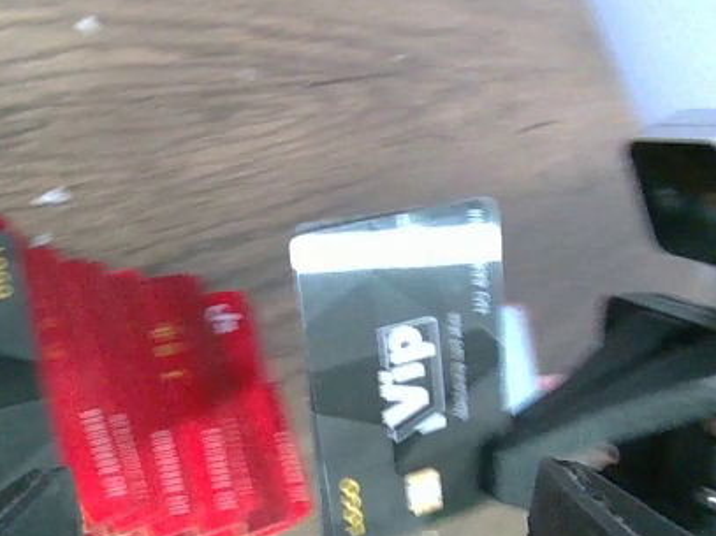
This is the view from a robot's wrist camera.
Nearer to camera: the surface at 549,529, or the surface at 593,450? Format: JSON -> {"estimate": "surface at 549,529"}
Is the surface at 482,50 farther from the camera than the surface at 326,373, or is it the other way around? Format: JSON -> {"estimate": "surface at 482,50"}
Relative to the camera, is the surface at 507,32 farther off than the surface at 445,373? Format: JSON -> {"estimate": true}
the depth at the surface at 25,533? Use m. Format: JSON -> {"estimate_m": 0.075}
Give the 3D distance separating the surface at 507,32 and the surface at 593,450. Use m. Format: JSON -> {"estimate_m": 0.397}
